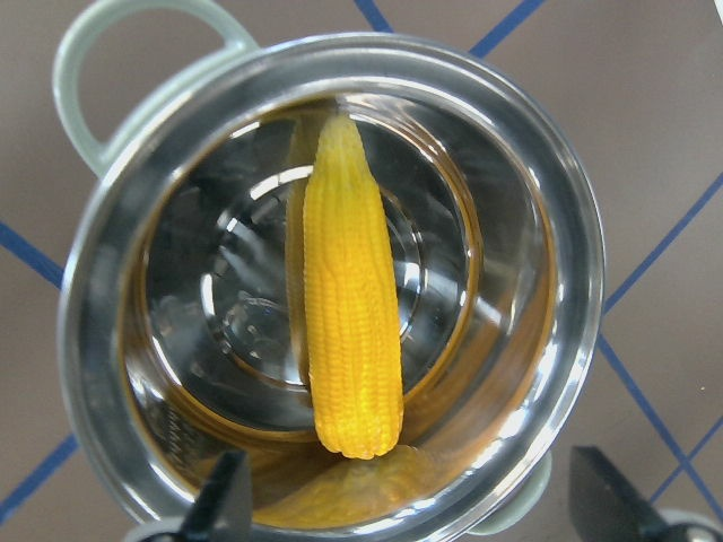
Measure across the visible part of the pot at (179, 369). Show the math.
Real size ≈ 22.5 cm
Edge pixels: (67, 270), (602, 270)
Size in pixels = 602 - 67 = 535 px
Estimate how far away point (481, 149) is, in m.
0.25
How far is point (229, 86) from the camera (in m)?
0.17
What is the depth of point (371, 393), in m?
0.27
